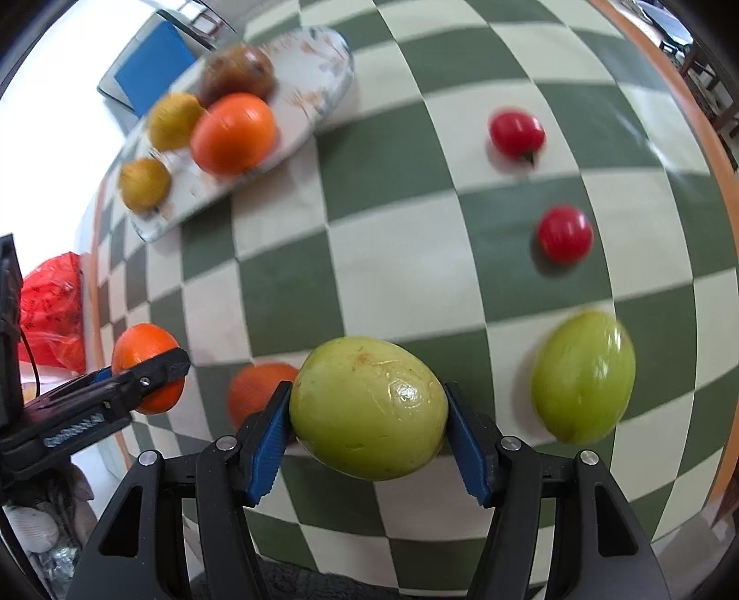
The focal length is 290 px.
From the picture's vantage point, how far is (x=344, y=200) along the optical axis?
16.2 centimetres

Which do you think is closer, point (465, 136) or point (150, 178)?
point (465, 136)

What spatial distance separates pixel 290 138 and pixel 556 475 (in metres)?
0.221

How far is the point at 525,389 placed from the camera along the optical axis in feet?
0.430

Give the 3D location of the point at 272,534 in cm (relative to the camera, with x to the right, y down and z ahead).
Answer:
(-9.0, 21.3, 20.2)

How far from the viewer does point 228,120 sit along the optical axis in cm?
12.8

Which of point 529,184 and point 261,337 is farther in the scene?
point 261,337

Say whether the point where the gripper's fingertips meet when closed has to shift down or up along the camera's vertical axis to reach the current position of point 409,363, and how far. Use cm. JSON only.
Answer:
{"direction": "up", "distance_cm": 2.0}

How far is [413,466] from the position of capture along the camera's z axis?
85mm

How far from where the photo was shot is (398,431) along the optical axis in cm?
8.2

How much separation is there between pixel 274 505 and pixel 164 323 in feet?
0.666

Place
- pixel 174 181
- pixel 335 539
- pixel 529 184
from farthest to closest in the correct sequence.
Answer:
pixel 174 181 > pixel 335 539 > pixel 529 184

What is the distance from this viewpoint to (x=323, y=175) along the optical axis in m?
0.167

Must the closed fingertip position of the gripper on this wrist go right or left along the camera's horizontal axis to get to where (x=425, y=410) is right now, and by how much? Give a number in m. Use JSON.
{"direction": "right", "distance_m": 0.018}

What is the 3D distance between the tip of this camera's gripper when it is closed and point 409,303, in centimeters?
5.3

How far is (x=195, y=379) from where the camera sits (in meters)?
0.219

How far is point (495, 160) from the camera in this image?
0.428ft

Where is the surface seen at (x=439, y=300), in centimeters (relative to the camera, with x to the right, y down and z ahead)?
(3.8, -0.7, 14.6)

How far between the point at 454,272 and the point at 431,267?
13mm

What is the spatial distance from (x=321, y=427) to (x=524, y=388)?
0.109 meters

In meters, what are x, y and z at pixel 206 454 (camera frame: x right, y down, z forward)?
(-0.044, 0.039, 0.063)

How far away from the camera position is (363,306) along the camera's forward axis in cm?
16.1

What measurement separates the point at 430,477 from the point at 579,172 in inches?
7.92

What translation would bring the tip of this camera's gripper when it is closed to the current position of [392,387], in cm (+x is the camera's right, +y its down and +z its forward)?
(0.7, -1.3, -4.3)

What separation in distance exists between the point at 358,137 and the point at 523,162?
0.103 meters

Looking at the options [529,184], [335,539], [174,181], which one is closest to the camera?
[529,184]

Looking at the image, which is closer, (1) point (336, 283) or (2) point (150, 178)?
(1) point (336, 283)
